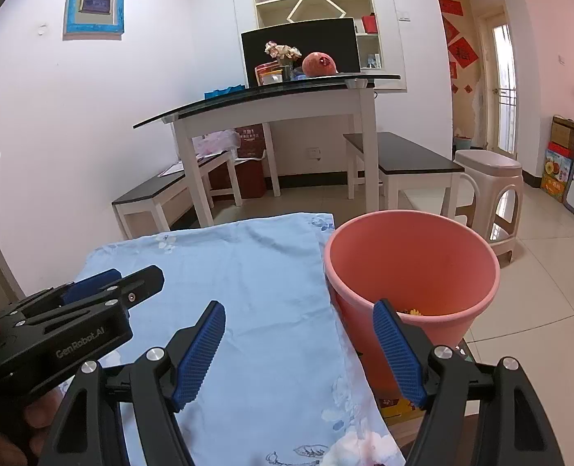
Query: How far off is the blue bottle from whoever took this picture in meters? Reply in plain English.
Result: No blue bottle in view, so I can't say.
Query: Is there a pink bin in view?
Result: Yes
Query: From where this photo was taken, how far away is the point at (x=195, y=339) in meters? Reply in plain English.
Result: That's 0.084 meters.
